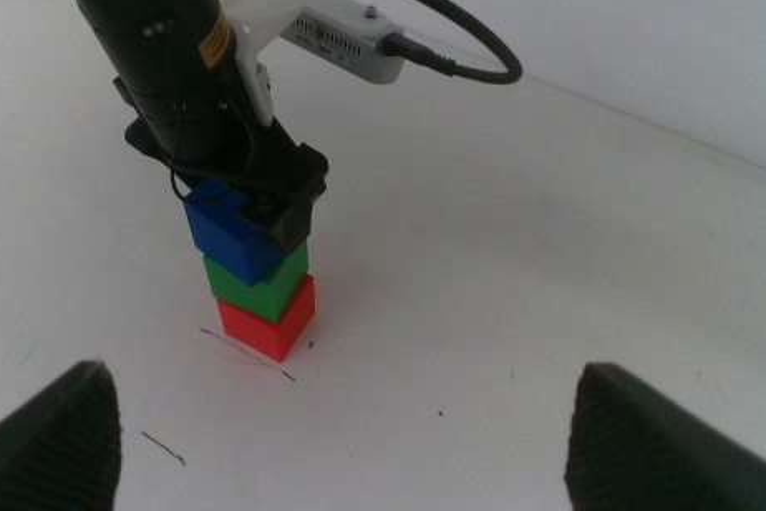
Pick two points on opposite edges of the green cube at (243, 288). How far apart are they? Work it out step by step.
Real size ≈ 6.0 cm
Endpoints: (213, 293), (299, 281)
Size in pixels = √((299 − 213)² + (293 − 281)²) = 87 px
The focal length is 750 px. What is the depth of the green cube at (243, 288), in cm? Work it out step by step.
Distance = focal length × real size ÷ size in pixels = 750 × 6.0 ÷ 87 = 51.7 cm
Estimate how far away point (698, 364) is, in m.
0.52
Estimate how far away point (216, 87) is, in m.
0.33
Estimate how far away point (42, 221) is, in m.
0.63
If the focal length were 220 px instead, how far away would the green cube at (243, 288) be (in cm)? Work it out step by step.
Distance = focal length × real size ÷ size in pixels = 220 × 6.0 ÷ 87 = 15.2 cm
